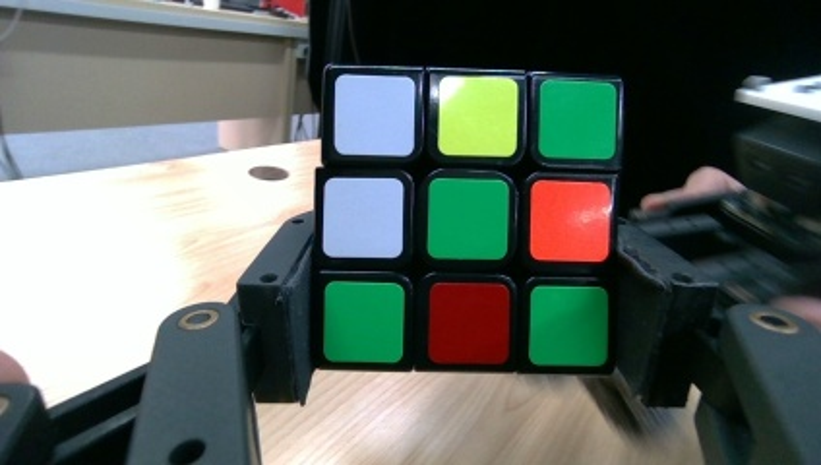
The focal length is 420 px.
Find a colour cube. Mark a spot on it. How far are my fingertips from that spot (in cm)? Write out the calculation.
Where the fingertips would meet: pixel (445, 260), depth: about 11.4 cm
Colour cube: pixel (463, 258), depth: about 8.6 cm
Forward = object depth - fingertip depth = 8.6 - 11.4 = -2.8 cm
Right of the fingertips: about 0.1 cm
Down from the fingertips: about -0.2 cm
Distance = sqrt(forward^2 + right^2 + down^2) = sqrt((-2.8)^2 + 0.1^2 + (-0.2)^2) = 2.8 cm
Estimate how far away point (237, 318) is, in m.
0.07
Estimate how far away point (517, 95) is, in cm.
8.4
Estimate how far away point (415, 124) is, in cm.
8.5
